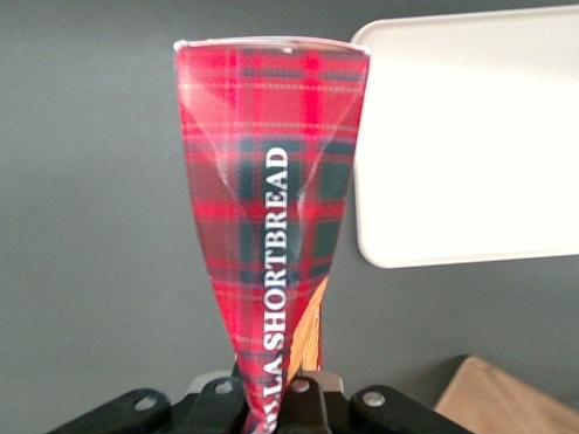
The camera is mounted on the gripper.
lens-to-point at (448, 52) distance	47.2 centimeters
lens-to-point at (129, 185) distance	51.6 centimeters
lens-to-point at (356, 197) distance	50.5 centimeters
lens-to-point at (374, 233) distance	50.9 centimeters
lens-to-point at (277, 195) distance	9.4 centimeters
